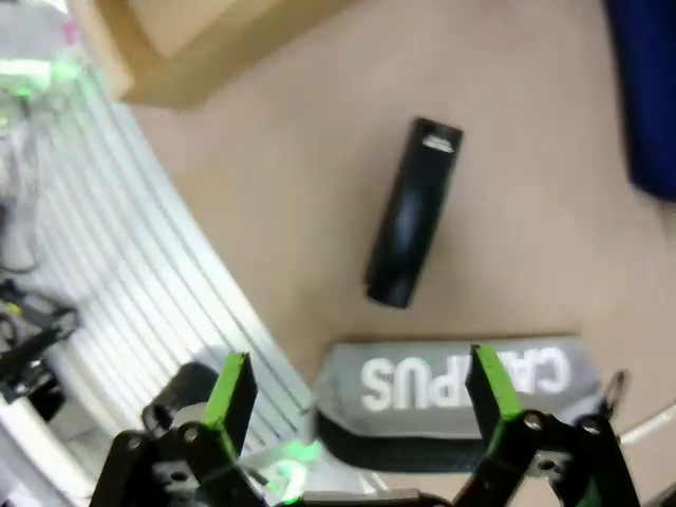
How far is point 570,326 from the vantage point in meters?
0.262

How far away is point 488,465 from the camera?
0.082m

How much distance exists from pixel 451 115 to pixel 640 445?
0.391 meters

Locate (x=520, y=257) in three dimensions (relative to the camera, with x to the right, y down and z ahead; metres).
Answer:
(0.130, -0.004, 0.253)

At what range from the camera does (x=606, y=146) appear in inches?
8.70

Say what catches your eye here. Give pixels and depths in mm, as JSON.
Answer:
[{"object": "navy pouch", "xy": [646, 95], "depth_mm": 182}, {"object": "black stapler", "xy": [414, 211], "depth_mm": 210}]

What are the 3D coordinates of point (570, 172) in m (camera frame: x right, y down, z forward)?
(0.164, -0.063, 0.231)

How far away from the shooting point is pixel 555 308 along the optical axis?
25.9 cm

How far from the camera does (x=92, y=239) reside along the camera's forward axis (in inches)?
17.69

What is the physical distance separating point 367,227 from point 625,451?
0.367 m

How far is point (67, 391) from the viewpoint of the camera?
1.775ft

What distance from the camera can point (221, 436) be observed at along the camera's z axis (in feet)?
0.326

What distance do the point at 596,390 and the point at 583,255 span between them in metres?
0.099

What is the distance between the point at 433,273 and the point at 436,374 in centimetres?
7.1

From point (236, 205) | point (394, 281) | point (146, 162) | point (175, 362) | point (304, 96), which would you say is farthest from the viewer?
point (175, 362)

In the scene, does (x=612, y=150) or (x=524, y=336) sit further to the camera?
(x=524, y=336)

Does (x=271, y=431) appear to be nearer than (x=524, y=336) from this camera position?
No

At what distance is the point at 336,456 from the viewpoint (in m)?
0.224
